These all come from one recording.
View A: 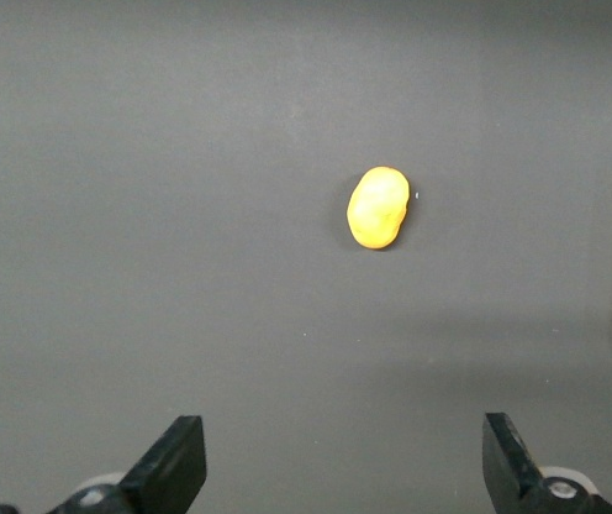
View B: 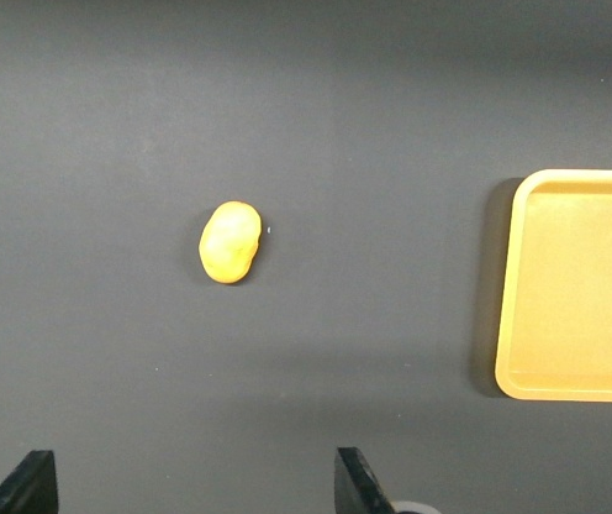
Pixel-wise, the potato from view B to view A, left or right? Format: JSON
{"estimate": "right"}
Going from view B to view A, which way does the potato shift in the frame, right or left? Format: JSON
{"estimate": "right"}
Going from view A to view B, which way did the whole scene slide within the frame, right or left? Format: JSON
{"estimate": "left"}
